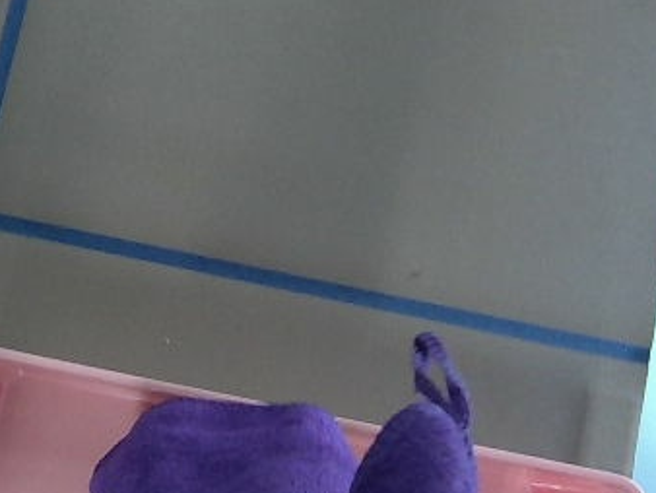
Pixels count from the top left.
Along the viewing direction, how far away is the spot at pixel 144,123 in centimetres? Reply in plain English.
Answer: Along the camera's viewing axis, the spot at pixel 144,123 is 50.7 centimeters out.
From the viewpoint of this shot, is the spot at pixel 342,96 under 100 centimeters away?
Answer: Yes.
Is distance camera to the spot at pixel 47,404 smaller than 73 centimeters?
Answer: Yes.
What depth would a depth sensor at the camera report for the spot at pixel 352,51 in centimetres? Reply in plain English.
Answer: The depth of the spot at pixel 352,51 is 53.6 centimeters.
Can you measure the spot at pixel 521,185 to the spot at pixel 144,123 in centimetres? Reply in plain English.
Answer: The distance from the spot at pixel 521,185 to the spot at pixel 144,123 is 22.1 centimeters.
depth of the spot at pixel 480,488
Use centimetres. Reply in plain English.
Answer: The depth at the spot at pixel 480,488 is 50.6 centimeters.
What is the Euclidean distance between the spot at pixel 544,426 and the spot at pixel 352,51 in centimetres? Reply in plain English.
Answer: As the crow flies, the spot at pixel 544,426 to the spot at pixel 352,51 is 24.1 centimeters.
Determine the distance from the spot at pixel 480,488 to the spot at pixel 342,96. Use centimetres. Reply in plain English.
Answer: Measured point to point, the spot at pixel 480,488 and the spot at pixel 342,96 are 23.5 centimeters apart.
